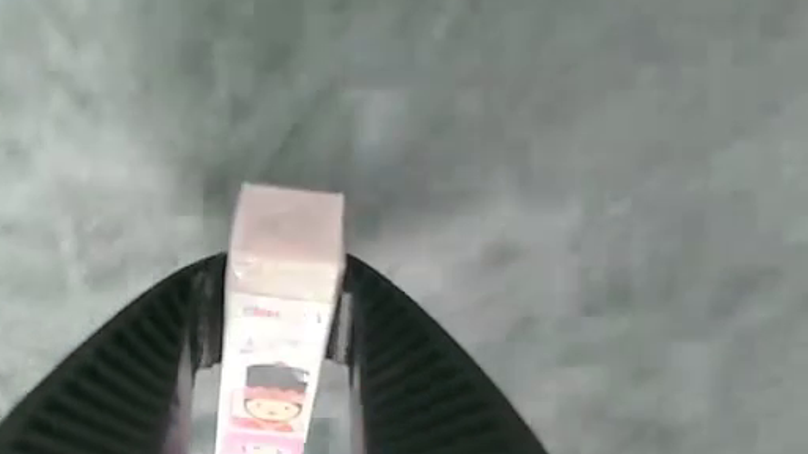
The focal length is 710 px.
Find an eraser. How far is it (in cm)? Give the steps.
Position in the image: (281, 331)
Opposite edges: (224, 330), (327, 343)
Apparent span = √((327 − 224)² + (343 − 330)²) = 104 px
True span ≈ 1.7 cm
Distance = focal length × true span ÷ apparent span = 710 × 1.7 ÷ 104 = 11.6 cm
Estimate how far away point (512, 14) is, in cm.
10.7
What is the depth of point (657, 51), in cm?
11.0
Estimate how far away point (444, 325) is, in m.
0.14
